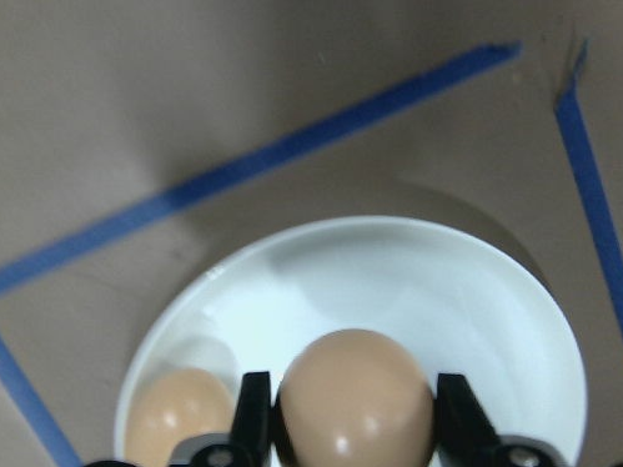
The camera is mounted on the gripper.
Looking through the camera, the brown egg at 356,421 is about 0.130 m away.
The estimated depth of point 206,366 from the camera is 0.223 m.
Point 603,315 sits 0.243 m from the camera.
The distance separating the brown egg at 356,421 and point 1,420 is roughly 0.167 m.
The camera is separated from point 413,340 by 0.231 m.
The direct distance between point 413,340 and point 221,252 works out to 0.083 m.
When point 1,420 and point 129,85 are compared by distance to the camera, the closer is point 129,85.
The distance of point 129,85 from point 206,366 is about 0.108 m.
